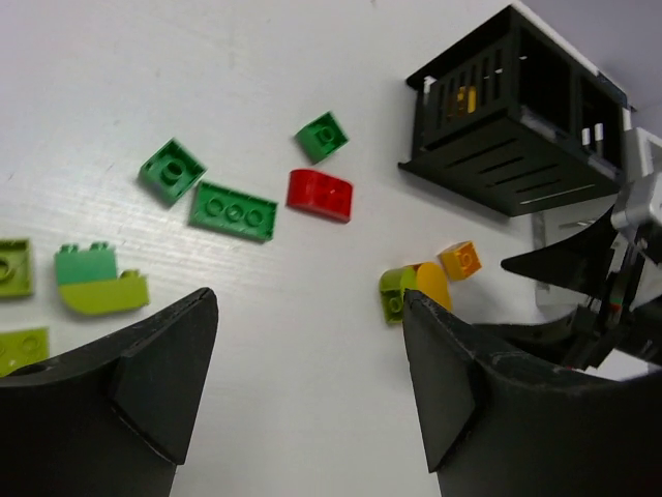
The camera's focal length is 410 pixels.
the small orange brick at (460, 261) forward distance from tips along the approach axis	7.1 inches
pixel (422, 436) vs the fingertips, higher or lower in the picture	Lower
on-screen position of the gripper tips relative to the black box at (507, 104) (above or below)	Below
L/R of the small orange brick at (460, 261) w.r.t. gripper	Right
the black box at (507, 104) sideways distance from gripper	Right by 5.8 inches
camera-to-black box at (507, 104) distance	12.5 inches
